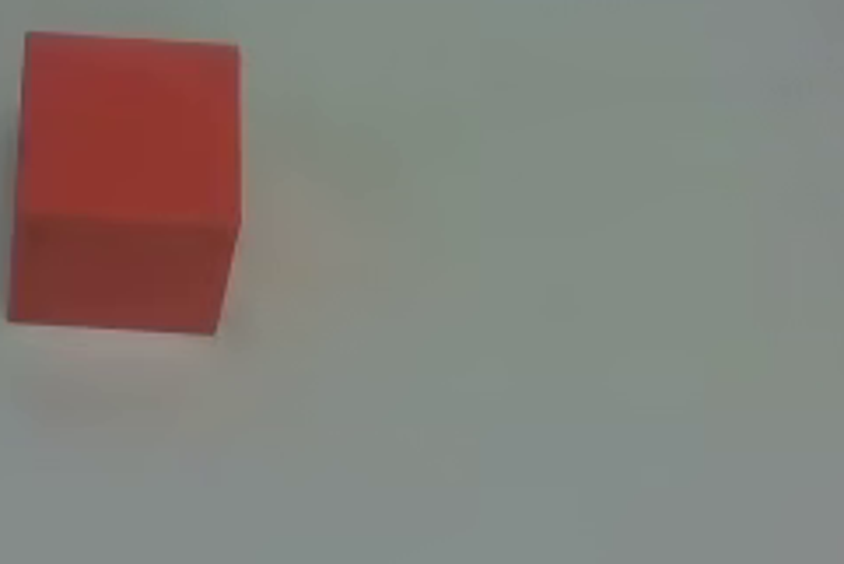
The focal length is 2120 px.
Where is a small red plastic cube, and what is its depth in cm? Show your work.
Pixel: (127, 162)
Endpoints: (120, 329), (137, 38)
Size in the image = √((137 − 120)² + (329 − 38)²) = 291 px
Physical size ≈ 5.4 cm
Depth = focal length × physical size / size in the image = 2120 × 5.4 / 291 = 39.3 cm
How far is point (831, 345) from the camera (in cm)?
42.3
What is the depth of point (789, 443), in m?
0.409
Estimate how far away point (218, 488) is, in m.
0.387
